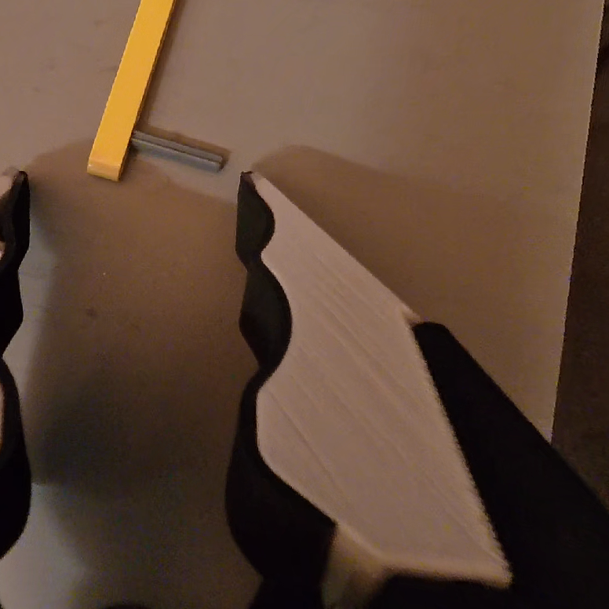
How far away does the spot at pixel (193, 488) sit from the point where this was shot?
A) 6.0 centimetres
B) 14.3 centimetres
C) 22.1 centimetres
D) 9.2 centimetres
B) 14.3 centimetres
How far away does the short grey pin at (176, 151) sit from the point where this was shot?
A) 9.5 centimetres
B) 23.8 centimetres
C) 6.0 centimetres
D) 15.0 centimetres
D) 15.0 centimetres
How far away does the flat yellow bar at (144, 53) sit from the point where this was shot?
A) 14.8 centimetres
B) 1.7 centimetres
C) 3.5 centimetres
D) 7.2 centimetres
A) 14.8 centimetres
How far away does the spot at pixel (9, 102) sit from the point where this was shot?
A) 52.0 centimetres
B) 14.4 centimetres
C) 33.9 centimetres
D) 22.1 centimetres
B) 14.4 centimetres
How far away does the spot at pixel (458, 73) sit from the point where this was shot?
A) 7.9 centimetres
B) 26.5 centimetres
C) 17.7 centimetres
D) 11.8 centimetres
C) 17.7 centimetres
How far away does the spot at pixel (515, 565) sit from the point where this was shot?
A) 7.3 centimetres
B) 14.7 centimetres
A) 7.3 centimetres
